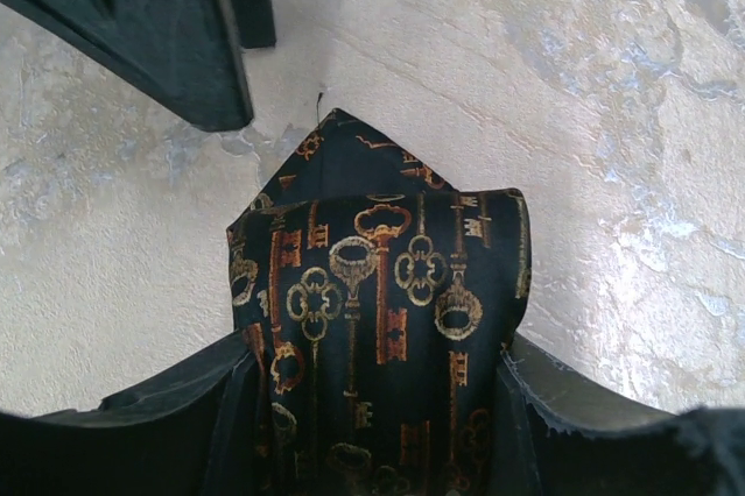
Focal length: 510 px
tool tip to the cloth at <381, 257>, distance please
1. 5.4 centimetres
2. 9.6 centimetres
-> 1.
